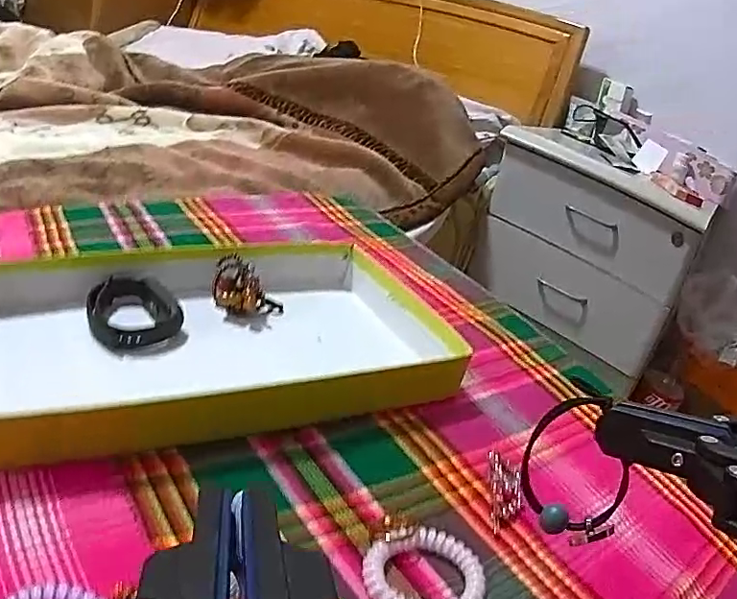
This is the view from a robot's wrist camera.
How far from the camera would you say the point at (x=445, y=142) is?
It's 1034 mm away.
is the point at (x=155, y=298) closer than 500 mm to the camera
Yes.
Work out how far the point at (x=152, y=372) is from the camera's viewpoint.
The point at (x=152, y=372) sits about 310 mm away.
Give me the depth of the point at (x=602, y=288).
992 mm, roughly.
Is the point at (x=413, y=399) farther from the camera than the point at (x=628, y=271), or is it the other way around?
The point at (x=628, y=271) lies farther out.
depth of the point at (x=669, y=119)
1236 mm, roughly.
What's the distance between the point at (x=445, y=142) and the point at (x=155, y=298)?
I'd say 787 mm.
